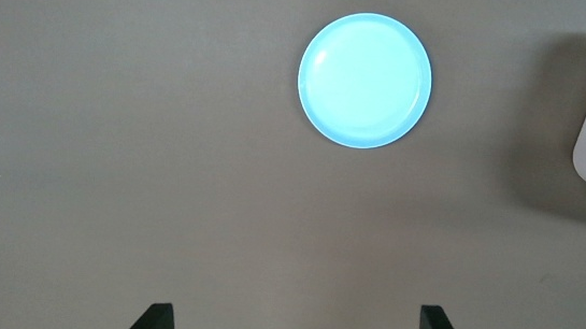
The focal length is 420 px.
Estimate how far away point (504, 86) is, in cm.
58.9
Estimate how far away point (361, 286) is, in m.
0.670
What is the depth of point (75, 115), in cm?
64.2
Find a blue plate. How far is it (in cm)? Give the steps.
Pixel: (366, 69)
Edge pixels: (334, 141), (394, 21)
Size in pixels = √((394 - 334)² + (141 - 21)²) = 134 px
Real size ≈ 18.5 cm
Distance = focal length · real size / size in pixels = 420 · 18.5 / 134 = 58.0 cm
